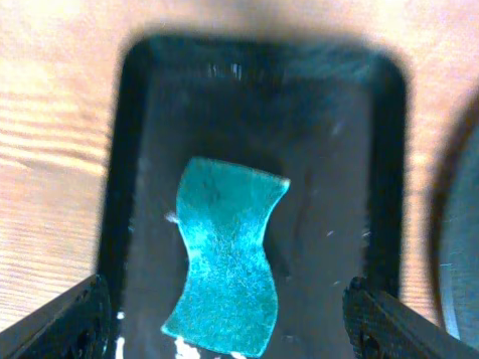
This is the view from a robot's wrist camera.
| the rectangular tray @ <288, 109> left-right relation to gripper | right |
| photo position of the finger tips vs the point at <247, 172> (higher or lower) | lower |
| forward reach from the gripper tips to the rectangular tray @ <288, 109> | 17.2 cm |
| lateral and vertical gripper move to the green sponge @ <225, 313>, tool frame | right 0.1 cm, down 9.0 cm |
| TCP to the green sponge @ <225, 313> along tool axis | 7.3 cm |
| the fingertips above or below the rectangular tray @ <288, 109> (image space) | below |
